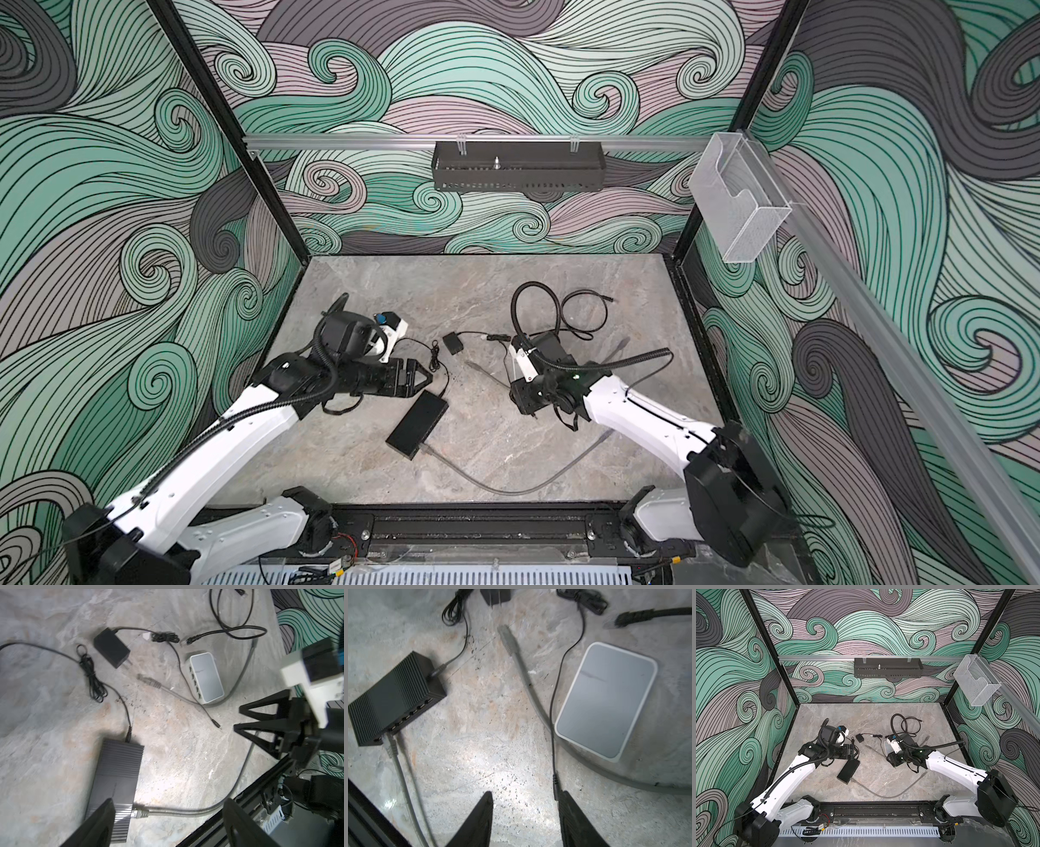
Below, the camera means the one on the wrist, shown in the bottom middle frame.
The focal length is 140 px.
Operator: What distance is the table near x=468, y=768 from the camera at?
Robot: 20.3 centimetres
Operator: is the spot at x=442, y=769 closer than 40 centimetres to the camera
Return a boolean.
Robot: true
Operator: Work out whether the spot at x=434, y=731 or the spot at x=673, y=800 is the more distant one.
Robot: the spot at x=434, y=731
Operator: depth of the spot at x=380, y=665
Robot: 25.7 centimetres
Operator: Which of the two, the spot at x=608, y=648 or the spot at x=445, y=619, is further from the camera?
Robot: the spot at x=445, y=619
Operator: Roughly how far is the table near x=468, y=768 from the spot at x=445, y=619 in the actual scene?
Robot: 21.5 centimetres
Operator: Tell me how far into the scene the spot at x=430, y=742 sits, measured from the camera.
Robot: 22.1 centimetres
